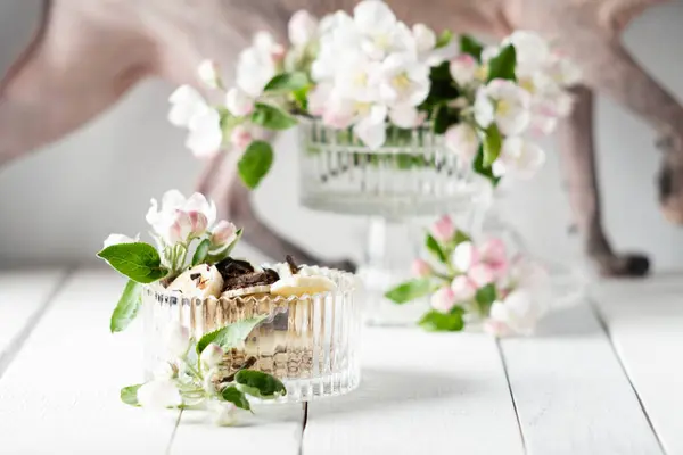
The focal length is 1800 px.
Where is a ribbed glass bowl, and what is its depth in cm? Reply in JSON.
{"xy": [274, 342], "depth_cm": 89.0}
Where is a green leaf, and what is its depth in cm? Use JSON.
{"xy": [230, 333], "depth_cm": 86.1}
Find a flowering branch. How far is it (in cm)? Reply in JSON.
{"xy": [474, 284], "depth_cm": 103.7}
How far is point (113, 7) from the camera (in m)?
1.183
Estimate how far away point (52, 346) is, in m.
1.024
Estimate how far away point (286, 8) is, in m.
1.171
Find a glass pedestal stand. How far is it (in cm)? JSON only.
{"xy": [388, 201], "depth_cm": 111.8}
